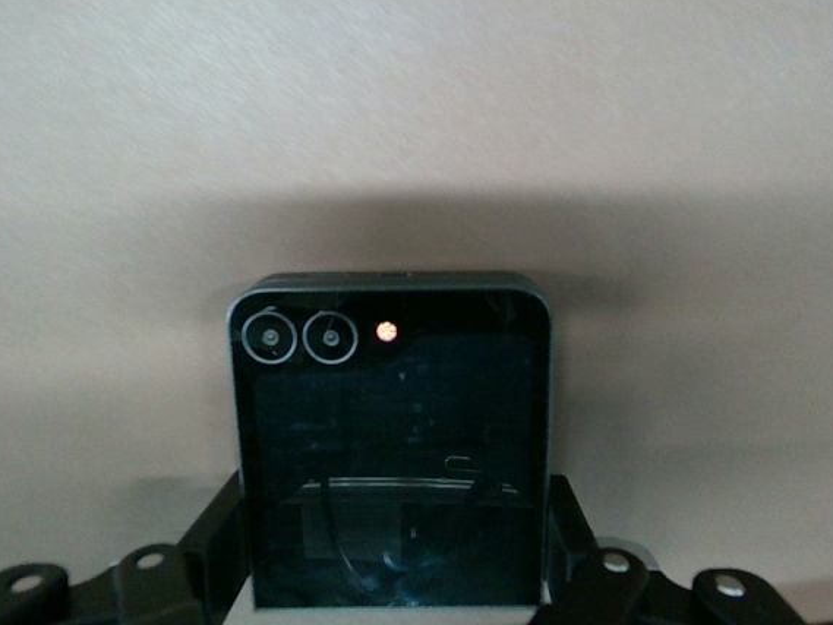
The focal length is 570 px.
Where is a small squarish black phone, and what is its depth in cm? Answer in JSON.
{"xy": [391, 390], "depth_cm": 12.6}
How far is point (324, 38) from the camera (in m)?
0.12
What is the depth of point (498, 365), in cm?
12.6
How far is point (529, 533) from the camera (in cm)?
13.3
